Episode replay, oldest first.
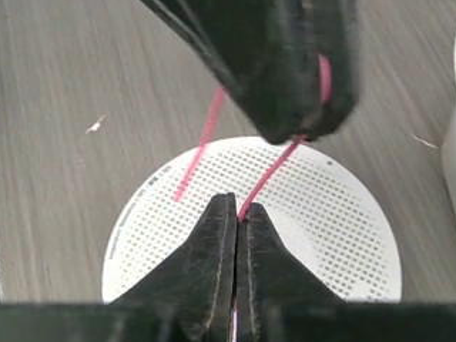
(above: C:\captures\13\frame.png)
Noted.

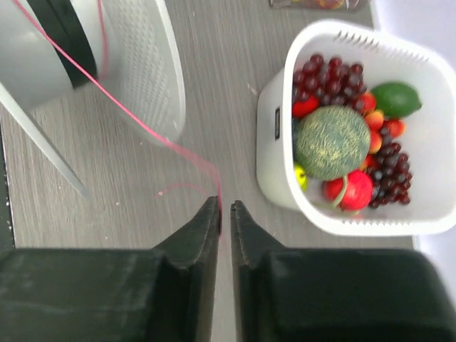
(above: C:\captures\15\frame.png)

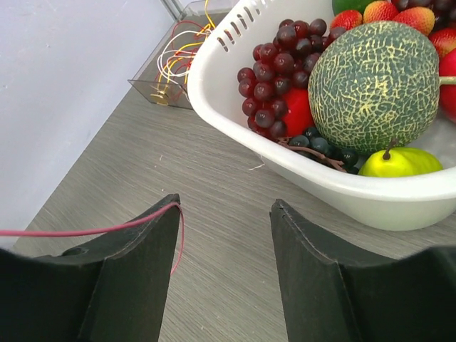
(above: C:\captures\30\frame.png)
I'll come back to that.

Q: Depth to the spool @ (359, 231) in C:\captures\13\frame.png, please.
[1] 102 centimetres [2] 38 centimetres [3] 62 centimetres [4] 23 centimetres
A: 2
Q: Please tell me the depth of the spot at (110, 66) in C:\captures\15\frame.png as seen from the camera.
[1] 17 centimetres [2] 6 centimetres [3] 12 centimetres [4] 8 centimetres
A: 1
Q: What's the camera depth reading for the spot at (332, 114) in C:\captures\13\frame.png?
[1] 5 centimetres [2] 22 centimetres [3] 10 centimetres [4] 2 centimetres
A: 3
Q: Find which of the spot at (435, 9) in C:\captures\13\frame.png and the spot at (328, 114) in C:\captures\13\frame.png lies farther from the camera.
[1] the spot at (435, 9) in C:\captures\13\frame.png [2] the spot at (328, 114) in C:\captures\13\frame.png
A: 1
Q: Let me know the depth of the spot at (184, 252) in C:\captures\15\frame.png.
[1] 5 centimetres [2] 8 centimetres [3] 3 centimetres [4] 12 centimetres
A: 2
